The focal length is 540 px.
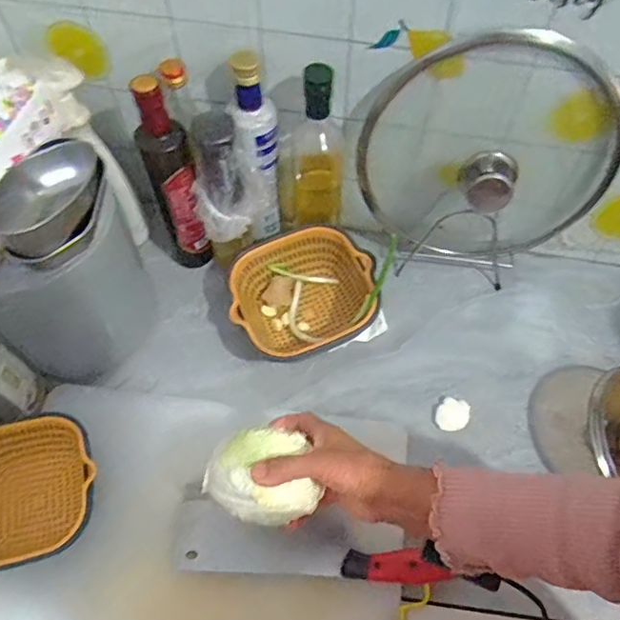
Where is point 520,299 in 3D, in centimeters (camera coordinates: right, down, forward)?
(30.6, -1.5, 77.1)

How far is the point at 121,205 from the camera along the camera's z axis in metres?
0.75

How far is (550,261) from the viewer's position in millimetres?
804

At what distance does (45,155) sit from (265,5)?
0.27 meters

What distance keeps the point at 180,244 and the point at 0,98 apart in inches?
10.65

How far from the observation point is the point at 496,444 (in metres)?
0.66

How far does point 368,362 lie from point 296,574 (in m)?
0.28

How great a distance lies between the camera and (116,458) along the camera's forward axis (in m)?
0.63

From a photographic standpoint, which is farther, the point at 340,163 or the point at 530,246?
the point at 530,246

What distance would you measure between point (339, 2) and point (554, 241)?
17.87 inches

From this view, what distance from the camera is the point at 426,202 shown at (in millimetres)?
730

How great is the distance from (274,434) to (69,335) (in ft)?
1.04

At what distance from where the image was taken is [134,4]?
59.5 cm

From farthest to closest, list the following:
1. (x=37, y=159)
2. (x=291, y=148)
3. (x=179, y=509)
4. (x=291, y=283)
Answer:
(x=291, y=283) > (x=291, y=148) > (x=179, y=509) > (x=37, y=159)

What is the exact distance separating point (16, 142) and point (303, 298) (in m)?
0.38

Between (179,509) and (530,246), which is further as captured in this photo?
(530,246)

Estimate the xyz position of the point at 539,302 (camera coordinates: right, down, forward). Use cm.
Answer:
(33.5, -1.1, 77.2)

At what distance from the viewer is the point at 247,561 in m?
0.57

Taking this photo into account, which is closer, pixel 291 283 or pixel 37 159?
pixel 37 159

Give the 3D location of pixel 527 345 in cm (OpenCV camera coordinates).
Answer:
(30.4, 5.0, 74.1)

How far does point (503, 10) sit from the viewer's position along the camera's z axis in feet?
1.75

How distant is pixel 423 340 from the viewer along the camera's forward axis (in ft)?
2.42

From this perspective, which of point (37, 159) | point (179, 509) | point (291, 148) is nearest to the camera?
point (37, 159)
